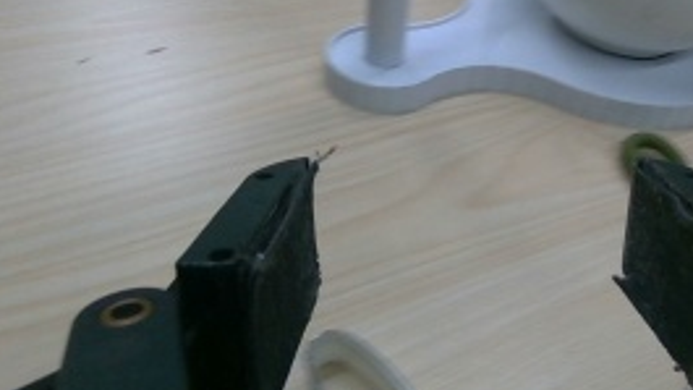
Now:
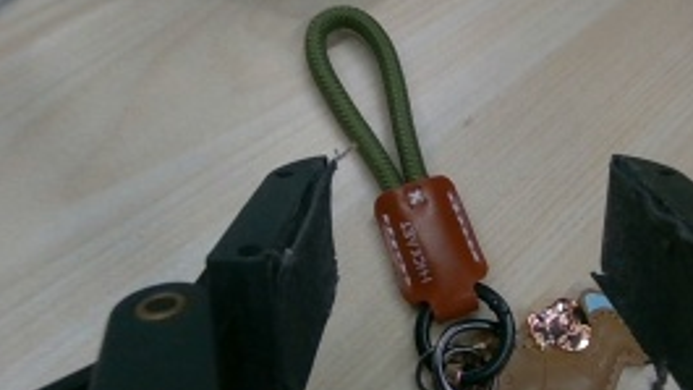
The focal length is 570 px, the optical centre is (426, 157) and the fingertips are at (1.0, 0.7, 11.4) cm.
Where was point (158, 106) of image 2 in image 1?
[524, 169]
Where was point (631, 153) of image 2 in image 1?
out of view
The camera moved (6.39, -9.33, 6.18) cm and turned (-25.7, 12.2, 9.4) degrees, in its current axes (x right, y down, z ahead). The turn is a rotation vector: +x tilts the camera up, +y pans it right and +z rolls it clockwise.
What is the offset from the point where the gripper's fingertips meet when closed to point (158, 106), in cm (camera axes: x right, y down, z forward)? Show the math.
Same point in image 1: (524, 169)
Lens distortion: small
Corrected for the turn = (524, 169) rotated by (25.7, -12.2, -9.4) degrees = (382, -109)
Shift in x = 382 − 158 = 224 px
Pixels from centre = 382 − 426 = -44 px
Depth = (focal length × move right − pixels from centre × move ahead) ÷ shift = (570 × 6.39 − (-44) × 6.18) ÷ 224 = (3642.3 − (-271.92)) ÷ 224 = 3914.22 ÷ 224 = 17.5 cm
Right of the camera = (x − centre x) × depth ÷ focal length = (158 − 426) × 17.5 ÷ 570 = -8.2 cm
Down from the camera = (y − centre y) × depth ÷ focal length = (106 − 157) × 17.5 ÷ 570 = -1.6 cm
Offset = (right, down, depth) − fingertips = (-8.2, -1.6, 17.5) − (1.0, 0.7, 11.4) = (-9.2, -2.3, 6.1) cm
Between the fingers? no
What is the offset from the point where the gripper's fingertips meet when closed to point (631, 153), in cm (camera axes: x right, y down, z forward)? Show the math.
Same point in image 1: out of view, so can't triangulate
Depth by eye ≈ 20.1 cm
Right of the camera = (x − centre x) × depth ÷ focal length = (631 − 426) × 20.1 ÷ 570 = 7.2 cm
Down from the camera = (y − centre y) × depth ÷ focal length = (153 − 157) × 20.1 ÷ 570 = -0.1 cm
Offset = (right, down, depth) − fingertips = (7.2, -0.1, 20.1) − (1.0, 0.7, 11.4) = (6.2, -0.8, 8.7) cm
Between the fingers? no
